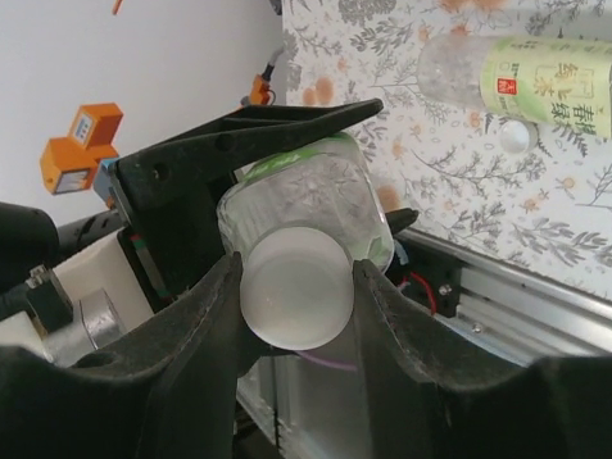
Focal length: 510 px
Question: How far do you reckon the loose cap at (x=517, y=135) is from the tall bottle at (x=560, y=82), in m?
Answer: Roughly 0.089 m.

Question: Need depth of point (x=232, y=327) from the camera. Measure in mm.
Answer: Roughly 120 mm.

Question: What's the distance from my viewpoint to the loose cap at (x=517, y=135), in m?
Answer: Roughly 0.429 m.

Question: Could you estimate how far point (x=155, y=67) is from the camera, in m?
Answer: Roughly 0.715 m.

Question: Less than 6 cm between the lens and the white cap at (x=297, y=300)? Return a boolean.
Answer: False

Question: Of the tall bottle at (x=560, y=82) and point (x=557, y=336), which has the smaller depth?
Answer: The tall bottle at (x=560, y=82).

